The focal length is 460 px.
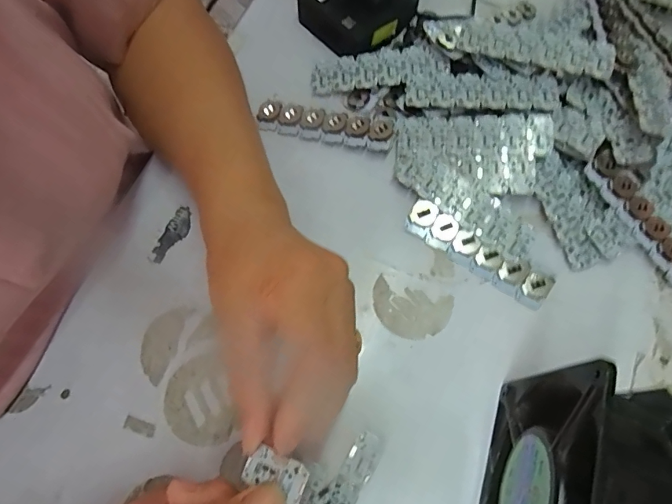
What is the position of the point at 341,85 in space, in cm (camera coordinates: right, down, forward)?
(0.4, -13.3, 36.7)

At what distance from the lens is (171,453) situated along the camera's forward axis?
0.908ft

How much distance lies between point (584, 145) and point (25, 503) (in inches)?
16.65

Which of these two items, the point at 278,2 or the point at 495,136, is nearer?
the point at 495,136

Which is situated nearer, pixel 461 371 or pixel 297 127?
pixel 461 371

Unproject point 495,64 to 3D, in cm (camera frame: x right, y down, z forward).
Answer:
(11.8, -13.9, 34.1)

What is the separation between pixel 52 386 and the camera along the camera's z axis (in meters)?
0.290

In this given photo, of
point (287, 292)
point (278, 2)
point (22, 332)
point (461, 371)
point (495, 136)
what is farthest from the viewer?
point (278, 2)

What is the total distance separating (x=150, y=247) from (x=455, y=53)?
264 mm

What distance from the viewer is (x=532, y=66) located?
1.097 ft

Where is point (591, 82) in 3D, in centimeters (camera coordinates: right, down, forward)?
(19.1, -12.7, 34.5)

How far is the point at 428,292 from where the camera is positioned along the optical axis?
31.9cm

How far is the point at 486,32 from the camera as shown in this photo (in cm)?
34.2

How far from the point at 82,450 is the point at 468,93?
35.1 centimetres

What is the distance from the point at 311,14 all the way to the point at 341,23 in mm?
38

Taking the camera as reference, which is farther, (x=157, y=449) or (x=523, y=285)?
(x=523, y=285)

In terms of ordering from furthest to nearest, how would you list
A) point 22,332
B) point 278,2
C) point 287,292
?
point 278,2 → point 22,332 → point 287,292

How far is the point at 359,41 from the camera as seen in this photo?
363mm

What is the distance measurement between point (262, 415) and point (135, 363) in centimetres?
12.4

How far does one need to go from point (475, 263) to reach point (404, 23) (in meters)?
0.207

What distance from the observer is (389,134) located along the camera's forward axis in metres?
0.347

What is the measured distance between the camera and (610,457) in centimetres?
17.2

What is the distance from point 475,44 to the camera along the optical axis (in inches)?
13.33
